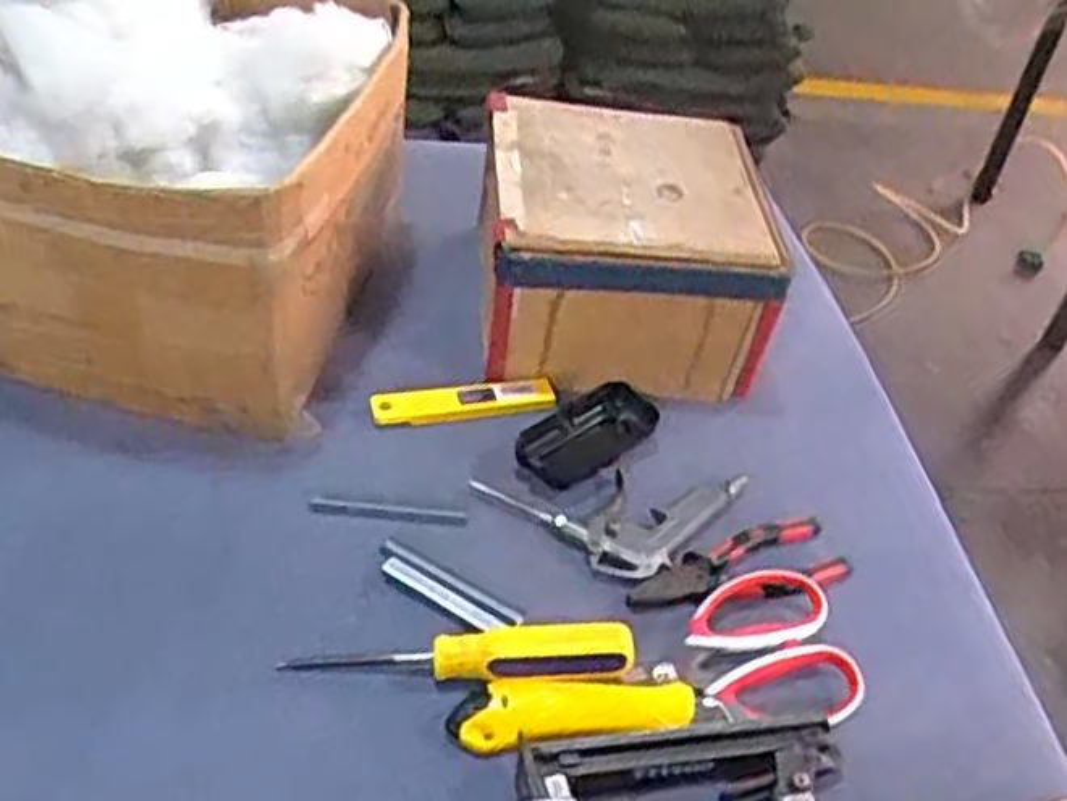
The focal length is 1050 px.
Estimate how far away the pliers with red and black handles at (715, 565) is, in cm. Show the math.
Edge pixels: (626, 595), (849, 564)
Actual span across the view ≈ 14.5 cm
Span in pixels = sqrt((849 - 626)^2 + (595 - 564)^2) = 225 px
Depth = focal length * actual span / span in pixels = 1050 * 14.5 / 225 = 67.7 cm
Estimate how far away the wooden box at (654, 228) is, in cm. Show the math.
Edge pixels: (480, 259), (791, 259)
Actual span across the view ≈ 24.2 cm
Span in pixels = 791 - 480 = 311 px
Depth = focal length * actual span / span in pixels = 1050 * 24.2 / 311 = 81.7 cm
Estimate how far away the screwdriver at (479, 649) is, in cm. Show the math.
Edge pixels: (282, 663), (637, 649)
Actual span across the view ≈ 20.0 cm
Span in pixels = sqrt((637 - 282)^2 + (663 - 649)^2) = 355 px
Depth = focal length * actual span / span in pixels = 1050 * 20.0 / 355 = 59.2 cm
